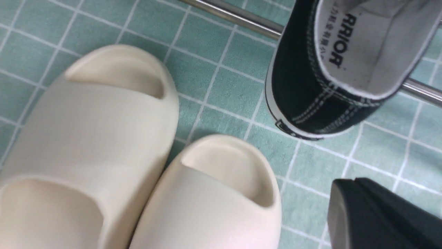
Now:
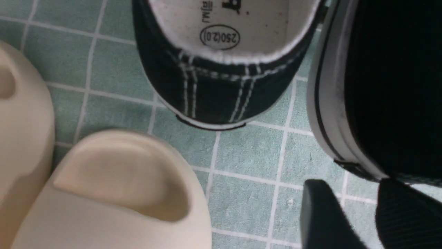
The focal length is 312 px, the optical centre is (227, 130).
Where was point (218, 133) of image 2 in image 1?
[295, 152]
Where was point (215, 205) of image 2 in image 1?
[285, 207]
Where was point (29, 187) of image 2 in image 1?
[160, 164]
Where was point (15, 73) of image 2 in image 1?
[165, 82]
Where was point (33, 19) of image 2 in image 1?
[175, 45]
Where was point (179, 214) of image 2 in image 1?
[265, 204]
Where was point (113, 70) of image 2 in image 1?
[226, 92]
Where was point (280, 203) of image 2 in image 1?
hidden
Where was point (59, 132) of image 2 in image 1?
[179, 129]
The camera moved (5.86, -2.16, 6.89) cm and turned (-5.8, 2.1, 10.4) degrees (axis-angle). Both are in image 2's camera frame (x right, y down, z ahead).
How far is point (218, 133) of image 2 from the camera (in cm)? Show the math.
In image 1: (295, 152)
Lens distortion: small
Without the rotation = (295, 152) rotated by (5.8, -2.1, -10.4) degrees = (283, 109)
Parallax in x = 283 - 218 = 65 px
Pixels from centre = 283 - 227 = 56 px
Depth = (focal length · move right - pixels from centre · move ahead) / parallax = (312 · 5.86 - 56 · 6.89) / 65 = (1828.32 - 385.84) / 65 = 1442.48 / 65 = 22.2 cm
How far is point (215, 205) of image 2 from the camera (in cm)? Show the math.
In image 1: (285, 207)
Lens distortion: small
Without the rotation = (285, 207) rotated by (5.8, -2.1, -10.4) degrees = (282, 164)
Parallax in x = 282 - 215 = 67 px
Pixels from centre = 282 - 227 = 55 px
Depth = (focal length · move right - pixels from centre · move ahead) / parallax = (312 · 5.86 - 55 · 6.89) / 67 = (1828.32 - 378.95) / 67 = 1449.37 / 67 = 21.6 cm
